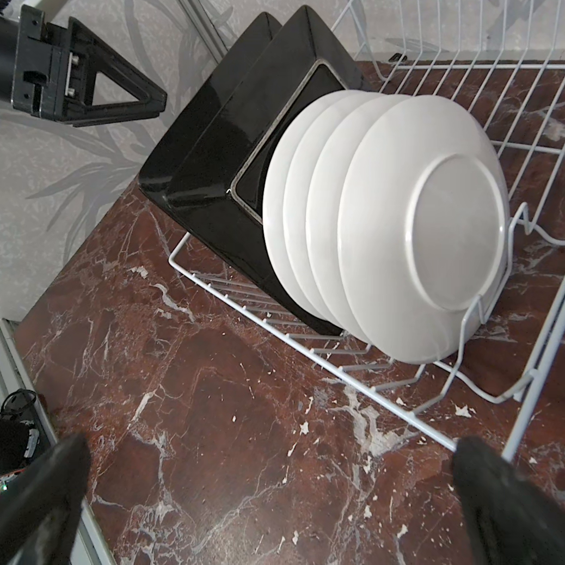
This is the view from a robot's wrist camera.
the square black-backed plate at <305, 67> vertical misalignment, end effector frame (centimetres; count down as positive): -7.0
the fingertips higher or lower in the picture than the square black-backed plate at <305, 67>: lower
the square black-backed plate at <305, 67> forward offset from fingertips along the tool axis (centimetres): 28.3
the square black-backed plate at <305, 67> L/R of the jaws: right
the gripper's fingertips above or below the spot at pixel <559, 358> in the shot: below
